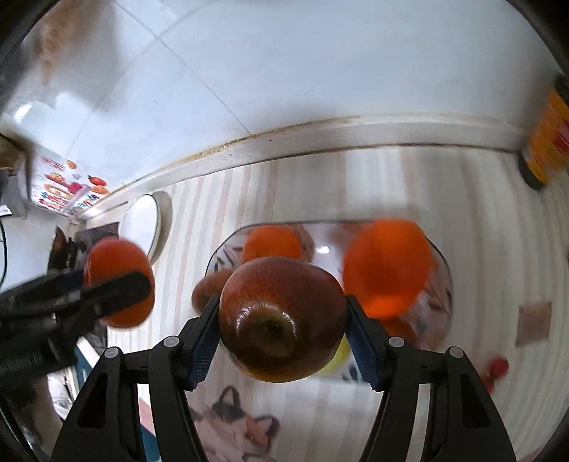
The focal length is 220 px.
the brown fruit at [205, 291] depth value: 0.21 meters.
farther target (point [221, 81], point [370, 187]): Point [370, 187].
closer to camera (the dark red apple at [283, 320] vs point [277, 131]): The dark red apple at [283, 320].
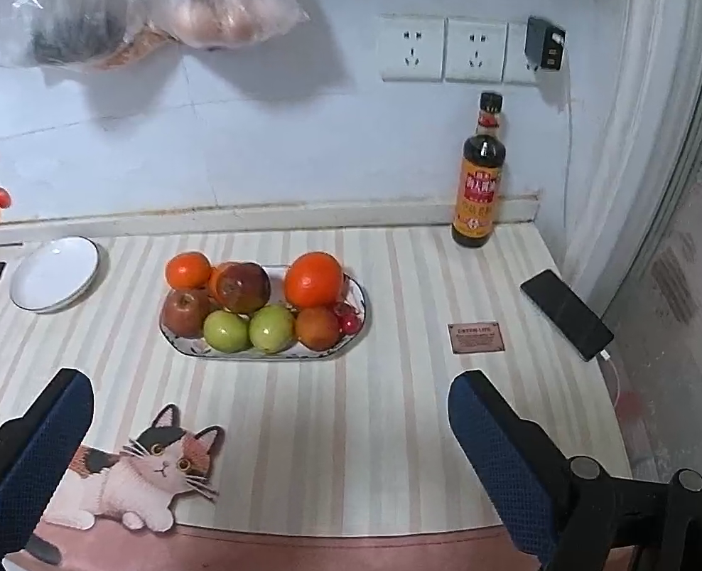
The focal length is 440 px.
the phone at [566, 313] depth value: 0.59 meters.
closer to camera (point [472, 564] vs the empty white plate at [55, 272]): Point [472, 564].
